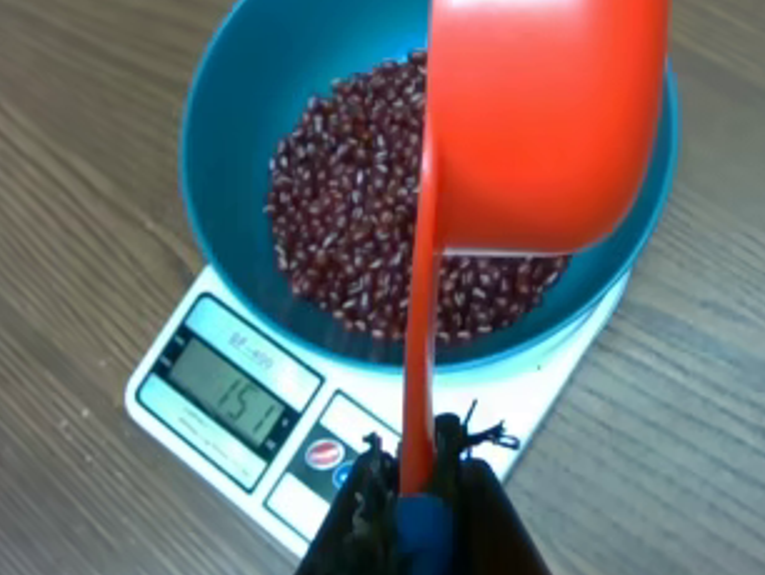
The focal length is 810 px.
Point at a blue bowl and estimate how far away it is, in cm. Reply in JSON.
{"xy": [333, 13], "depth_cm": 32.0}
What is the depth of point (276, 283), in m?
0.287
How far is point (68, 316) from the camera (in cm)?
37.4
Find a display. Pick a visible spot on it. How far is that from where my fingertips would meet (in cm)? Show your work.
Where the fingertips would meet: pixel (444, 497), depth ≈ 9.5 cm
Display: pixel (206, 376), depth ≈ 34.0 cm
Forward = object depth - fingertip depth = 34.0 - 9.5 = 24.5 cm
Right of the fingertips ≈ -10.0 cm
Down from the fingertips ≈ 4.0 cm
Straight-line distance = √(forward² + right² + down²) = √(24.5² + (-10.0)² + 4.0²) = 26.8 cm
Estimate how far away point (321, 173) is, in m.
0.320
